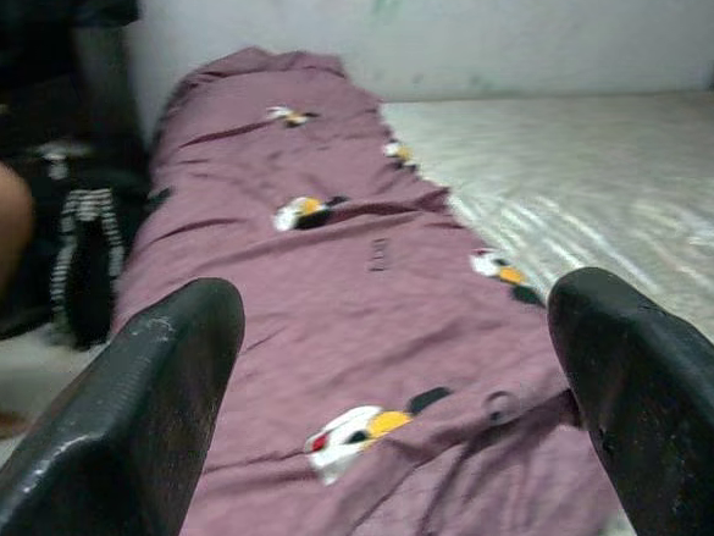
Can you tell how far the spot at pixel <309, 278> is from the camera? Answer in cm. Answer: 61.2 centimetres
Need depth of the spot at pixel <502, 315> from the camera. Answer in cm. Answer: 54.7 centimetres
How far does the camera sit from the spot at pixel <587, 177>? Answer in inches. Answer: 38.3 inches
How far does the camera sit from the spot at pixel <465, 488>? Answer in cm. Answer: 33.5 centimetres
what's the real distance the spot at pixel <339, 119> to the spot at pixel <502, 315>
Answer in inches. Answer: 30.6 inches
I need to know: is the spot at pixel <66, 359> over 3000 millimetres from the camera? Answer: no
